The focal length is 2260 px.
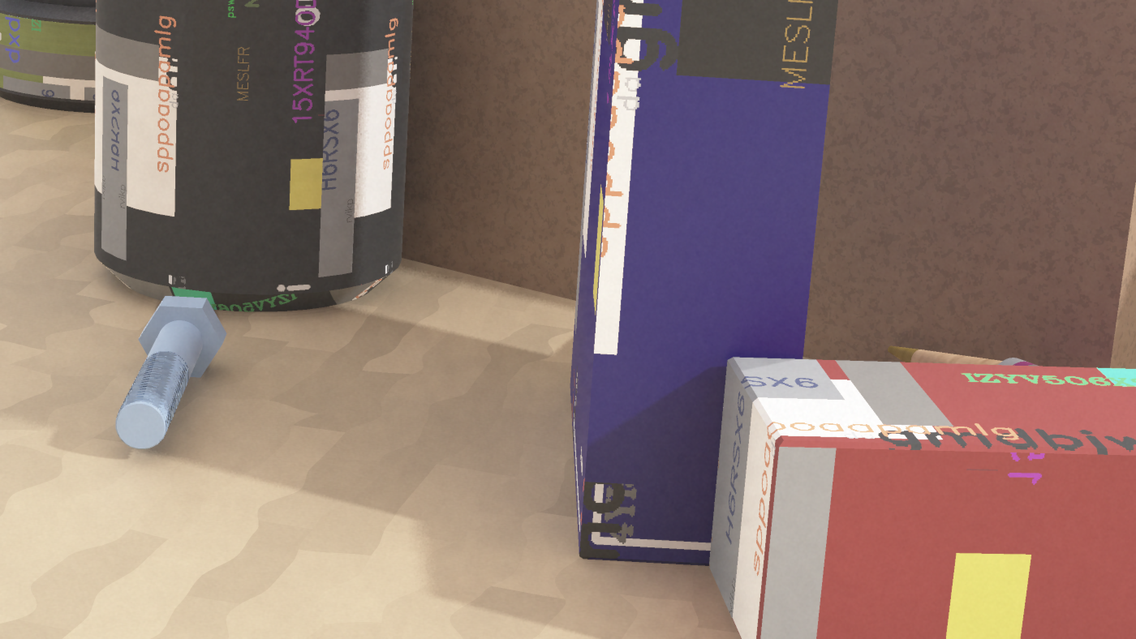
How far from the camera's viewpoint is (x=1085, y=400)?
38.0cm

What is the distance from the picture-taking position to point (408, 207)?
1.939 feet

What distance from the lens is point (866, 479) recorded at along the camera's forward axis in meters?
0.35

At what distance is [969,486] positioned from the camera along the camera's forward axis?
35.4 centimetres

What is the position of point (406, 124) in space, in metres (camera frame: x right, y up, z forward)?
(-0.040, 0.048, 0.557)

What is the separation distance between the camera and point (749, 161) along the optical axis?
1.255 ft

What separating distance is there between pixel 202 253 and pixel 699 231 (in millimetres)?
179

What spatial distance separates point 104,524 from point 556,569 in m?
0.08

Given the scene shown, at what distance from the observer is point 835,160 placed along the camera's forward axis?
518 millimetres

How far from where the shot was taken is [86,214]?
61.8 centimetres

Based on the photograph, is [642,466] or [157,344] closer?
[642,466]

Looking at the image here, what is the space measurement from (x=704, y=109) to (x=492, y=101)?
0.638 ft

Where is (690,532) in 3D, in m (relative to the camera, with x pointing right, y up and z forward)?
(0.022, -0.038, 0.401)

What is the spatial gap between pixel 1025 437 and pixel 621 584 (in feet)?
0.25

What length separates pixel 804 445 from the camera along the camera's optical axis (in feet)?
1.15

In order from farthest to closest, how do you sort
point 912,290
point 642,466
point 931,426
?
point 912,290 → point 642,466 → point 931,426

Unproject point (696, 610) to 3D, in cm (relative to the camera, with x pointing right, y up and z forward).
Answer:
(2.2, -4.9, 38.5)

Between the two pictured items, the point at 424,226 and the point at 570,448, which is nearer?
the point at 570,448

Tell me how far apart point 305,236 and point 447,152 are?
0.205 ft

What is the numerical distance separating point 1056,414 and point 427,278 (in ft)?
0.78

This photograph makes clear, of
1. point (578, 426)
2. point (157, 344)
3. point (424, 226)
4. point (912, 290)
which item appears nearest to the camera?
point (578, 426)

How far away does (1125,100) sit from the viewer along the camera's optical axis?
47.6 cm

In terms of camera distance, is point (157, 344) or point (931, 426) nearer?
point (931, 426)
